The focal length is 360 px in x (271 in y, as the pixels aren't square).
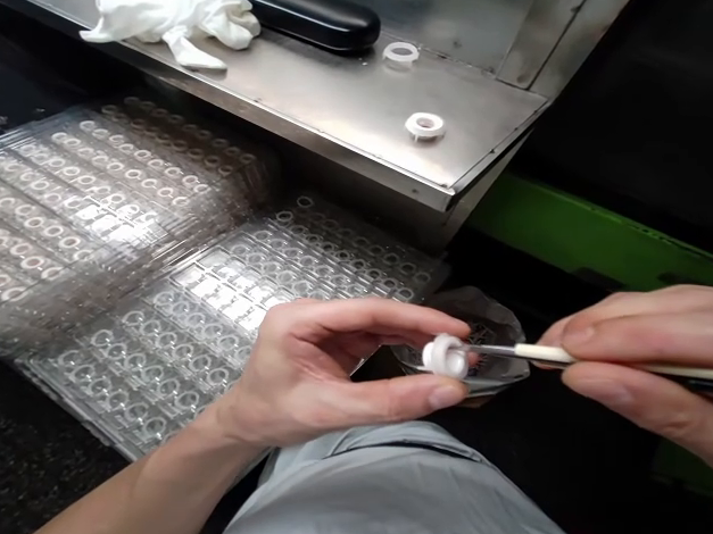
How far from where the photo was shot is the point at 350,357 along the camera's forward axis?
202 millimetres

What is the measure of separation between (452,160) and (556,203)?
0.37 m

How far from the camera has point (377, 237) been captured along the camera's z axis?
595mm

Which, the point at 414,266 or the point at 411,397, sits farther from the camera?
the point at 414,266

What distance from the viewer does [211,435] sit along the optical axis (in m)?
0.18

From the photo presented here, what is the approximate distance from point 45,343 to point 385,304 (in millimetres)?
541

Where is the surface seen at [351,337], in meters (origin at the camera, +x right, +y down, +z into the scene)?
(-0.002, 0.051, 0.195)

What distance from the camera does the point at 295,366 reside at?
0.508ft

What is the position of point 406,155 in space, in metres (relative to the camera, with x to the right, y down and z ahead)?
(0.033, -0.096, 0.227)

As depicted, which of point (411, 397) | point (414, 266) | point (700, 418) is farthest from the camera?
point (414, 266)

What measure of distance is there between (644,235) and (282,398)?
0.56 m

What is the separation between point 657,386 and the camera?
0.09m

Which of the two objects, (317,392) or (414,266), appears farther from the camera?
(414,266)

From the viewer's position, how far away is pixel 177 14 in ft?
0.83

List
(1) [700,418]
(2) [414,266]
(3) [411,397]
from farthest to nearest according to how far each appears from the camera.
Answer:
1. (2) [414,266]
2. (3) [411,397]
3. (1) [700,418]

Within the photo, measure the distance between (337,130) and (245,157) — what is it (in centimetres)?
36.8

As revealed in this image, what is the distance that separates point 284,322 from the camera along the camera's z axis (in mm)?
155

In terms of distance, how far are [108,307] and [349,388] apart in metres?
0.51

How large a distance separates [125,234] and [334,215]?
11.90 inches

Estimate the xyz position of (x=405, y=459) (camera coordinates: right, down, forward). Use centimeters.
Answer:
(4.4, 22.3, 31.4)

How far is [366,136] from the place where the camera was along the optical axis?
23.5 cm

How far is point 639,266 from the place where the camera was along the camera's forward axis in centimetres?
53.0
